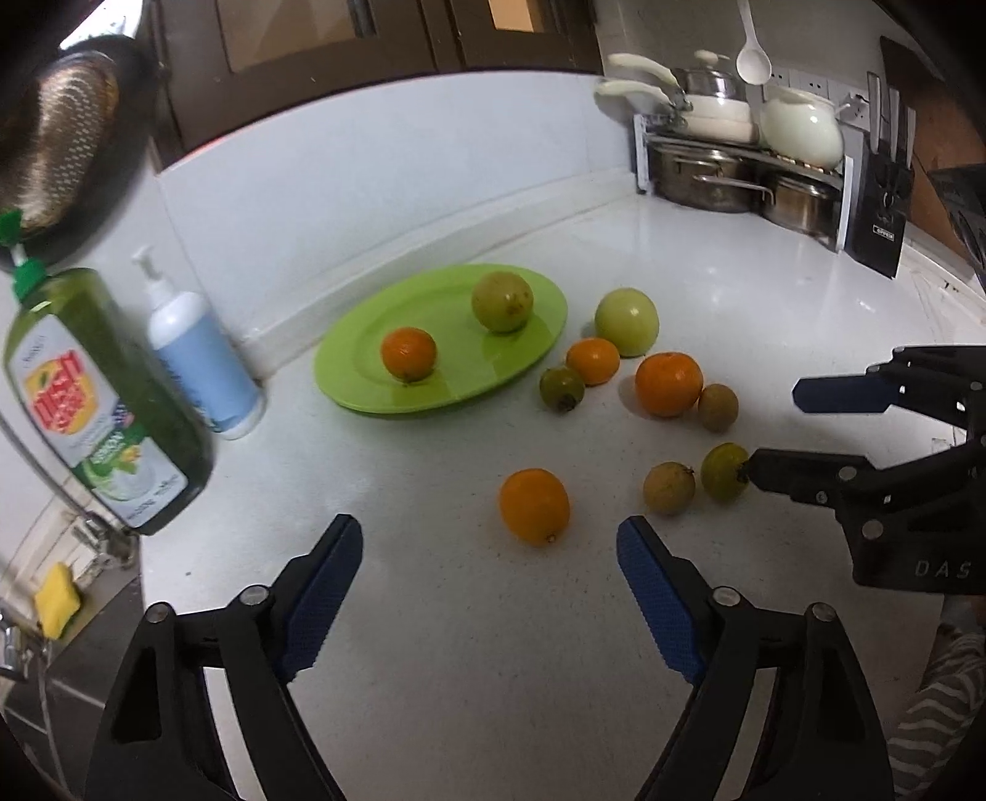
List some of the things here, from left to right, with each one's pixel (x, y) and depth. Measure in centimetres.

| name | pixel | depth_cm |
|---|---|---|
| orange fruit | [409, 355] | 25.9 |
| green plate | [472, 361] | 28.6 |
| orange fruit | [534, 505] | 16.4 |
| small green fruit | [561, 389] | 22.4 |
| orange fruit | [596, 360] | 23.5 |
| orange fruit | [667, 384] | 19.9 |
| stainless steel pot | [704, 178] | 43.9 |
| small green fruit | [721, 479] | 15.8 |

